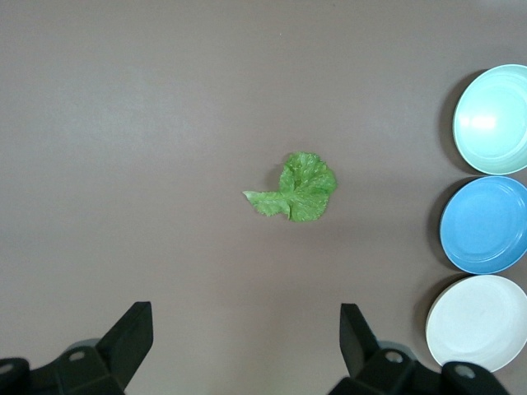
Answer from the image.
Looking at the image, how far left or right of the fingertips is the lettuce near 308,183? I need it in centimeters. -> Right: 8.7 cm.
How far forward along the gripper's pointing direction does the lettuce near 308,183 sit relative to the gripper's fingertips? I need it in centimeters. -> 43.0 cm.
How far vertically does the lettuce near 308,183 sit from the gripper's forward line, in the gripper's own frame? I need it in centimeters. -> Up: 5.8 cm.
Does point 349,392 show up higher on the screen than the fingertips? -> No.
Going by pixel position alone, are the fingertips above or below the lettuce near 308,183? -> Below.
